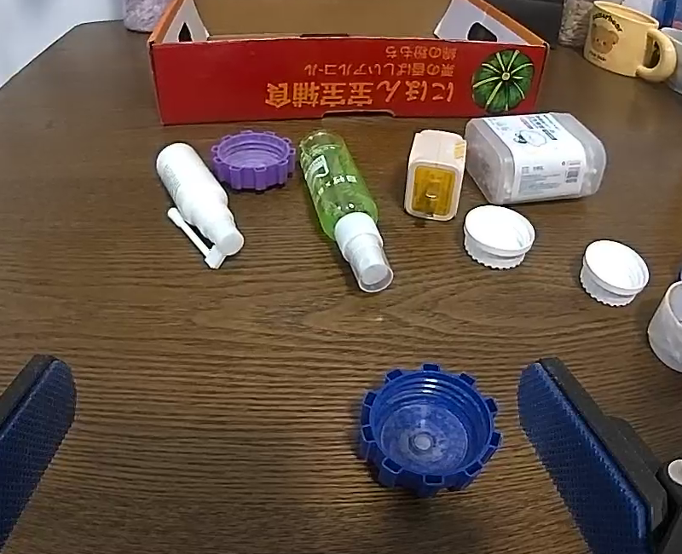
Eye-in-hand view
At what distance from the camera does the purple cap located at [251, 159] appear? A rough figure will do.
Around 32 cm
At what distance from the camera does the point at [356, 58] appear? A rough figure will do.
Around 37 cm
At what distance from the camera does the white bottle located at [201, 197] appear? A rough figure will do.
Around 28 cm
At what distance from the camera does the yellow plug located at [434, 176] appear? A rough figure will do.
Around 29 cm
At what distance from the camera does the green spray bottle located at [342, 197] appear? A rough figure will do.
Around 28 cm
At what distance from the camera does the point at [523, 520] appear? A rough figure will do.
Around 18 cm
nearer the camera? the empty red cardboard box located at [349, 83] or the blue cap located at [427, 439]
The blue cap
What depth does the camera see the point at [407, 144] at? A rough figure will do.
Around 38 cm
